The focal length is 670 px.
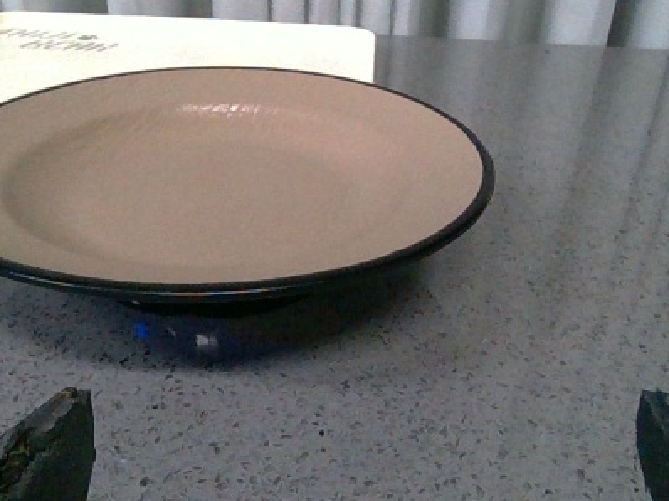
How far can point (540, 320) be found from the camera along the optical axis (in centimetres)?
26.0

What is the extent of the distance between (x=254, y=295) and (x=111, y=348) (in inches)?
3.14

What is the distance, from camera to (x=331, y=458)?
0.19 metres

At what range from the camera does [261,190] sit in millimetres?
305

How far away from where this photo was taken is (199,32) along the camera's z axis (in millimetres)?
646

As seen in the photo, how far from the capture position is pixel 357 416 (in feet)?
0.68

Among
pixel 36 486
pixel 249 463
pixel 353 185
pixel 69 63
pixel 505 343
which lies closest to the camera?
pixel 36 486

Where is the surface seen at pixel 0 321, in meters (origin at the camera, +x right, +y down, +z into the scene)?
(-0.123, 0.026, 0.239)

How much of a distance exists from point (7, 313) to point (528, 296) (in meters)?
0.20

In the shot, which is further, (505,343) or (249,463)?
(505,343)

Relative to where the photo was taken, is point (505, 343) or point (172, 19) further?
point (172, 19)

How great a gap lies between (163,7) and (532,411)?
62.0 cm

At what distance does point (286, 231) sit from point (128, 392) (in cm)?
9.7

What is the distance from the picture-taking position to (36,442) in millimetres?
80

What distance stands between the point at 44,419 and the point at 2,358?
157 mm

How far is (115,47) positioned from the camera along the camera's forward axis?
1.985 feet

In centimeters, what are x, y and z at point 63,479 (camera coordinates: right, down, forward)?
(-3.6, 3.0, 8.6)

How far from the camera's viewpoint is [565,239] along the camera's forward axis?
318mm

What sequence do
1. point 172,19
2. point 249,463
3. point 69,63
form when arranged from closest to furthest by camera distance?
1. point 249,463
2. point 69,63
3. point 172,19

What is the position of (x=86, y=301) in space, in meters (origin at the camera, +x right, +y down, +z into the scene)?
(-0.095, 0.020, 0.251)

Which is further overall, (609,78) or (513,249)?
(609,78)

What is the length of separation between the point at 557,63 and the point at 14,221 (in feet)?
1.73

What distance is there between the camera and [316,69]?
552 mm
